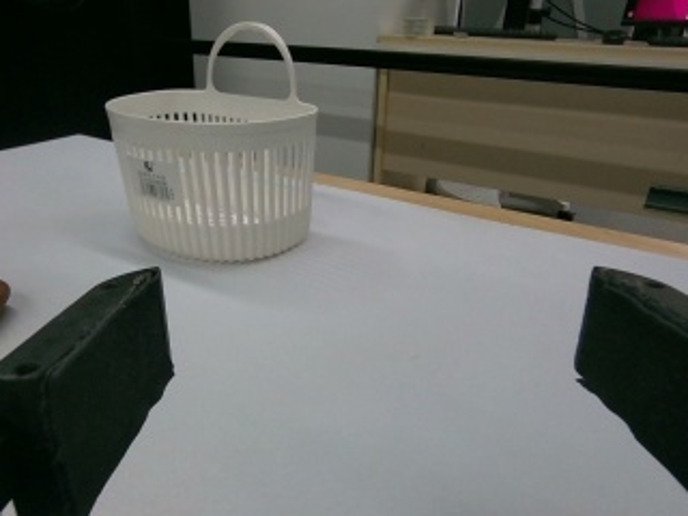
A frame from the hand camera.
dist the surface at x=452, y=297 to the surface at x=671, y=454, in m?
0.229 m
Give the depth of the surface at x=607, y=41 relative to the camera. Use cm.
126.9 cm
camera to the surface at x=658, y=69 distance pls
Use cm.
89.8 cm
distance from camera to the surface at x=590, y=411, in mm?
218 mm
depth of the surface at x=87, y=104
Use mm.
1478 mm
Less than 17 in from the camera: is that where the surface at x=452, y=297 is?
yes
